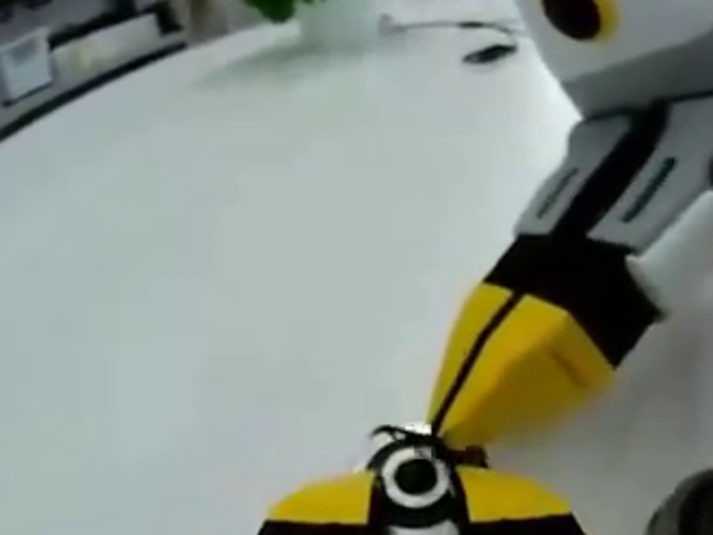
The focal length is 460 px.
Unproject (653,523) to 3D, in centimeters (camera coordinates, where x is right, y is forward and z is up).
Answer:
(8.8, 10.3, -7.9)

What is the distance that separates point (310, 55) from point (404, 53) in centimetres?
16.1

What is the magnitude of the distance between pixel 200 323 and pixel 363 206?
0.121 metres

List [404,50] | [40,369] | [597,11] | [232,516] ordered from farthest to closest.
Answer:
1. [404,50]
2. [40,369]
3. [232,516]
4. [597,11]

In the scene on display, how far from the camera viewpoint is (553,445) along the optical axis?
140mm

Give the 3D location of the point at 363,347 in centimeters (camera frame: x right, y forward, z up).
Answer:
(0.2, 19.1, -3.3)

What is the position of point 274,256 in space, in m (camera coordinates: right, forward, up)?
(-0.046, 0.252, 0.006)

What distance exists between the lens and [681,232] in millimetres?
89

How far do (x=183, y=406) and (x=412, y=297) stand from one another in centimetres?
11.3

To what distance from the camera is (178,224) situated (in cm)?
29.9

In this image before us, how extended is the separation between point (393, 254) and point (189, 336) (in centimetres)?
11.1

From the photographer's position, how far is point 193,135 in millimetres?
450

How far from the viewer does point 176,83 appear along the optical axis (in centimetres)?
70.5

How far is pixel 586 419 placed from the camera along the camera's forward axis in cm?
14.5

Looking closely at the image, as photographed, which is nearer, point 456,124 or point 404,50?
point 456,124

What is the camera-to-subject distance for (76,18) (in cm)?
190.7

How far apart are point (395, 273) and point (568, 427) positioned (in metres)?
0.112

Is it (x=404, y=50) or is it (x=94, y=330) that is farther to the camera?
(x=404, y=50)

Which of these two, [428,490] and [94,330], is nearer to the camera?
[428,490]

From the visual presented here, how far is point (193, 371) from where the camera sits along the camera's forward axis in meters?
0.192

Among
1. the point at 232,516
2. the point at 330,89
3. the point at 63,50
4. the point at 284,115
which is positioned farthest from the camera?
the point at 63,50

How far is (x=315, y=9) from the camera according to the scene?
26.06 inches

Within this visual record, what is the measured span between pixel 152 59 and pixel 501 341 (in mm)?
2622
